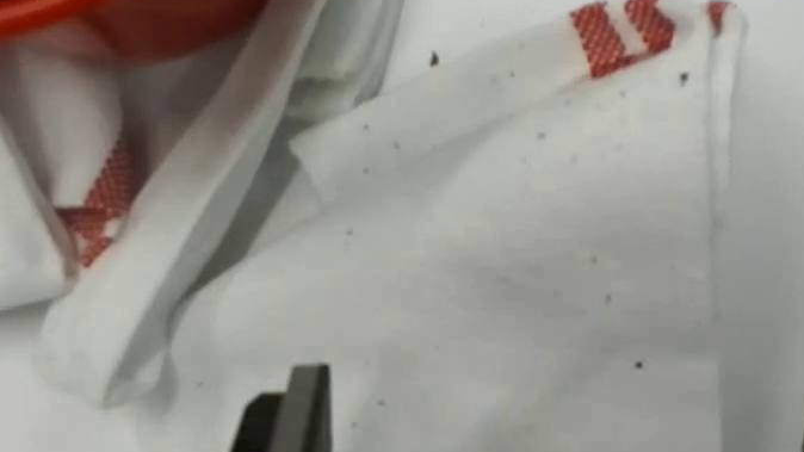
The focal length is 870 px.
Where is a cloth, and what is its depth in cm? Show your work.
Pixel: (477, 264)
Opposite edges: (203, 286), (713, 301)
Apparent size = √((713 − 203)² + (301 − 286)²) = 510 px
Physical size ≈ 12.0 cm
Distance from the camera = focal length × physical size ÷ apparent size = 870 × 12.0 ÷ 510 = 20.5 cm
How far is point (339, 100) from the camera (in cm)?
20.8
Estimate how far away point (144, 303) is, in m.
0.205
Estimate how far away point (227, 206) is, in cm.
20.3
